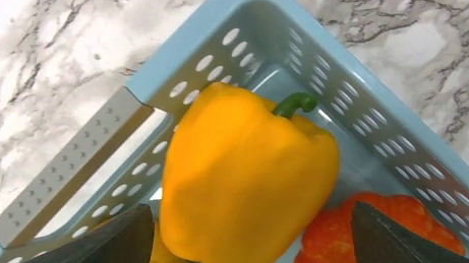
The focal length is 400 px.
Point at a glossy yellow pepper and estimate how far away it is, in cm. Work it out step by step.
Position in the image: (249, 174)
Opposite edges: (184, 257), (302, 92)
Apparent span = √((302 − 184)² + (257 − 92)²) = 203 px
Real span ≈ 8.6 cm
Distance from the camera = focal length × real span / apparent span = 400 × 8.6 / 203 = 16.9 cm
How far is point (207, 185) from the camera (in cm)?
15.8
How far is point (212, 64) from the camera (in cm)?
16.4
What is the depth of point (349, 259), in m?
0.172
